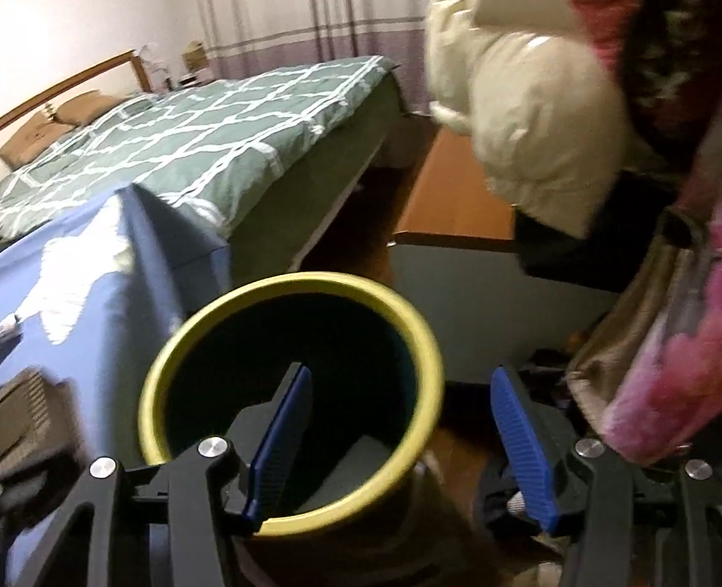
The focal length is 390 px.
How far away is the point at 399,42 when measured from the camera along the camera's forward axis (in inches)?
95.22

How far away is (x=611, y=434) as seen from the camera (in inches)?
6.97

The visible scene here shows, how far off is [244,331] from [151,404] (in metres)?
0.123

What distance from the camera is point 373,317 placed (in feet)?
1.110

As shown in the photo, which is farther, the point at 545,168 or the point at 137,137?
the point at 137,137

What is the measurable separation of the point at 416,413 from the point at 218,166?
888mm

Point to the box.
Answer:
[23, 419]

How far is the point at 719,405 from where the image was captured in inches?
4.46

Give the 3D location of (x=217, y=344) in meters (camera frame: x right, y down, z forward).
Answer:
(-0.137, 0.049, 0.353)

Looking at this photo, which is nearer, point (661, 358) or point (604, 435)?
point (661, 358)

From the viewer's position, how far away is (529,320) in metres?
0.635

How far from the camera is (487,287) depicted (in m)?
0.618

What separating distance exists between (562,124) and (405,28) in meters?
2.816

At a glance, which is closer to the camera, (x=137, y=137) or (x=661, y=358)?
(x=661, y=358)

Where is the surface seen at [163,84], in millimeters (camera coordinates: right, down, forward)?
(-1800, -1795, 2775)

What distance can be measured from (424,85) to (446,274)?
8.085 feet

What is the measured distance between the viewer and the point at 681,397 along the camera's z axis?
13.0cm

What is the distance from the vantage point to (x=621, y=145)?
17.7cm
